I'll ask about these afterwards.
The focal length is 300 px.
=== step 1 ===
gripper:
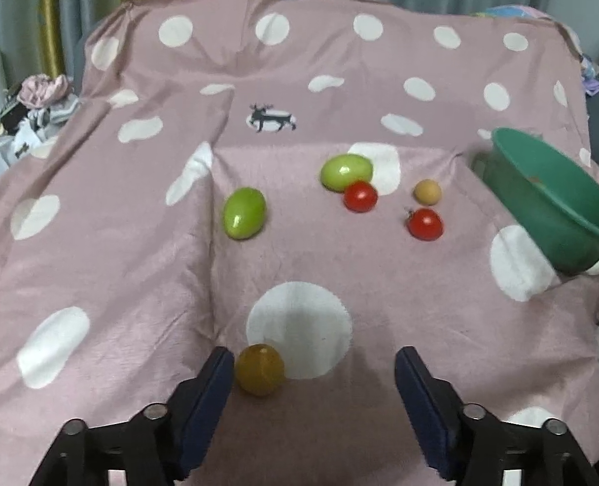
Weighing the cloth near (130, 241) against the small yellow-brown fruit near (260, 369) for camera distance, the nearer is the small yellow-brown fruit.
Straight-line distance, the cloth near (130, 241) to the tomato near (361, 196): 20.2 cm.
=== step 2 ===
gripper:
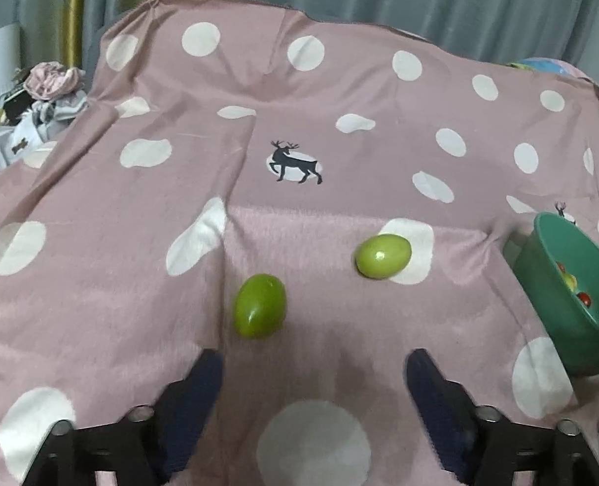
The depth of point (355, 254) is 26.0 cm.
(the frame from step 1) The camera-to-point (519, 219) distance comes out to 24.0 cm.
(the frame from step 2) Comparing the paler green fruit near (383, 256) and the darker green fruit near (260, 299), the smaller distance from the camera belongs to the darker green fruit.
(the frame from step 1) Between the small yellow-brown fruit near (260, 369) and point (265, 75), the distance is 55.6 cm.
